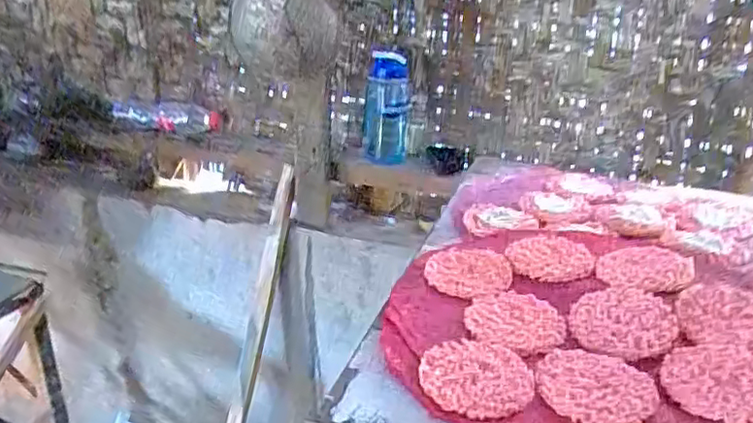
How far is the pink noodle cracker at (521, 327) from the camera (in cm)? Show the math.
Edge pixels: (467, 307), (564, 342)
Real span ≈ 8.6 cm
Apparent span = √((564 − 467)² + (342 − 307)²) = 103 px
Focal length ≈ 640 px
Depth = focal length × real span / apparent span = 640 × 8.6 / 103 = 53.4 cm
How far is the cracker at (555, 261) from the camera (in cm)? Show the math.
Edge pixels: (504, 255), (596, 259)
Real span ≈ 8.9 cm
Apparent span = √((596 − 504)² + (259 − 255)²) = 92 px
Depth = focal length × real span / apparent span = 640 × 8.9 / 92 = 61.9 cm
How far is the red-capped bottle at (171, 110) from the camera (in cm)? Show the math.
Edge pixels: (112, 108), (209, 120)
Real span ≈ 21.3 cm
Apparent span = √((209 − 112)² + (120 − 108)²) = 98 px
Depth = focal length × real span / apparent span = 640 × 21.3 / 98 = 139.1 cm
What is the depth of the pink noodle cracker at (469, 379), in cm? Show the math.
Edge pixels: (418, 370), (534, 390)
Real span ≈ 8.5 cm
Apparent span = √((534 − 418)² + (390 − 370)²) = 118 px
Depth = focal length × real span / apparent span = 640 × 8.5 / 118 = 46.1 cm
